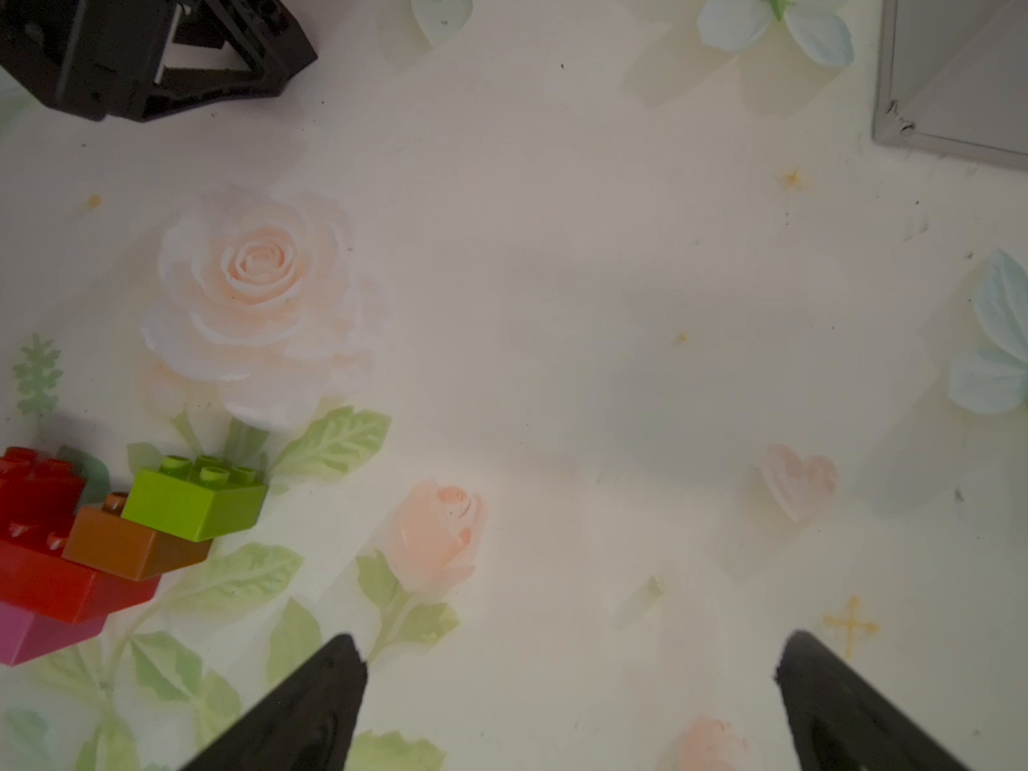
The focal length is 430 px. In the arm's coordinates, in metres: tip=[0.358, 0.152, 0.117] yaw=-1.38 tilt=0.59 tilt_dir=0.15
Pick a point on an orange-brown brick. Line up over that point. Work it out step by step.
Orange-brown brick: at (132, 547)
Where the gripper would land: (566, 549)
Offset right in the picture ≈ -0.169 m
Offset up in the picture ≈ 0.006 m
Picture right, in the arm's axes = (cos(yaw), sin(yaw)) = (cos(-1.38), sin(-1.38)) = (0.190, -0.982)
Picture up, in the arm's axes = (-sin(yaw), cos(yaw)) = (0.982, 0.190)
Move = offset right * picture right + offset up * picture up = -0.169 * (0.190, -0.982) + 0.006 * (0.982, 0.190) = (-0.026, 0.167) m
New position = tip + move = (0.358, 0.152) + (-0.026, 0.167) = (0.332, 0.319) m
Length of the move = sqrt((-0.026)^2 + 0.167^2) = 0.169 m
Lined up already (within 0.02 m)? 0.169 >= 0.02, so no
